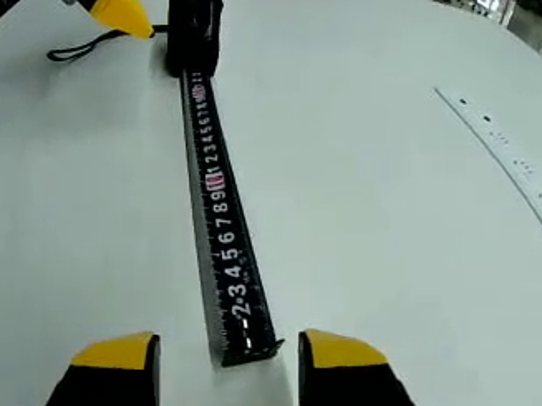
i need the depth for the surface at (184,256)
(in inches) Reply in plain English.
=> The estimated depth of the surface at (184,256) from the camera is 7.0 in.
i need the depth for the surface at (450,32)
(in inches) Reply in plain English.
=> The estimated depth of the surface at (450,32) from the camera is 21.4 in.
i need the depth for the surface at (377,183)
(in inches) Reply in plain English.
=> The estimated depth of the surface at (377,183) from the camera is 9.3 in.
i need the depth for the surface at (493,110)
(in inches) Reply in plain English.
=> The estimated depth of the surface at (493,110) from the camera is 14.0 in.
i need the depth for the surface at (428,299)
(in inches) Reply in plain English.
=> The estimated depth of the surface at (428,299) from the camera is 7.1 in.
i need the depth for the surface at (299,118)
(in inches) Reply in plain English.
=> The estimated depth of the surface at (299,118) from the camera is 10.7 in.
